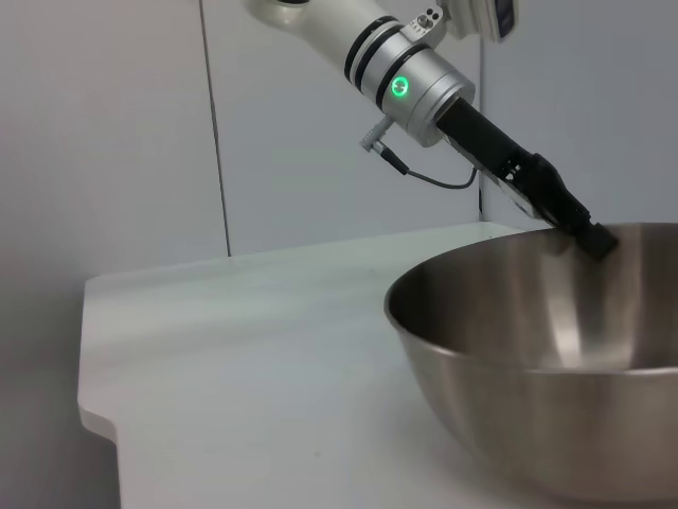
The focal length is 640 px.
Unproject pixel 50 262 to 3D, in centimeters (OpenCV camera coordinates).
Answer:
(-36.7, 0.8, 80.4)

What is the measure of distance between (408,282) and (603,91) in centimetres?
45.1

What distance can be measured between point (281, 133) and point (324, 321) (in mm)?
353

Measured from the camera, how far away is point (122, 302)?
2.299ft

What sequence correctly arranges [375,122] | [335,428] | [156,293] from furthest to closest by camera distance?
[375,122]
[156,293]
[335,428]

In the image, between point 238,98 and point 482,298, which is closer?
point 482,298

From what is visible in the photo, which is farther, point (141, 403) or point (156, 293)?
point (156, 293)

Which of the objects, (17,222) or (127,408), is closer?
(127,408)

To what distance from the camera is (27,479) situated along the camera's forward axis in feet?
2.777

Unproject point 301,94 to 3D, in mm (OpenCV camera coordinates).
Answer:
(-60, -216, 863)

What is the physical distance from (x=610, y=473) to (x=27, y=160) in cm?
72.8

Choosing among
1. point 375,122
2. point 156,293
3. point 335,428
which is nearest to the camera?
point 335,428

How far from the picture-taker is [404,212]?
95.9 centimetres

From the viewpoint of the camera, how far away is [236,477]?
357 mm

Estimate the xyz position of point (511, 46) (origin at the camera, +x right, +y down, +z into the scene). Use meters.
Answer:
(0.224, -0.285, 0.878)

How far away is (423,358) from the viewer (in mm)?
320

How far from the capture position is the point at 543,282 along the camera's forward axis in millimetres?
454

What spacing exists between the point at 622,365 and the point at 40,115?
26.90 inches

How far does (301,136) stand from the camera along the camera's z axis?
34.51 inches

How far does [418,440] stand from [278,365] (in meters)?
0.159

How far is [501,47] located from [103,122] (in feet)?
1.762

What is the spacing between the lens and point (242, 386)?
0.474 metres

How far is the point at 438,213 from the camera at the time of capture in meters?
0.979
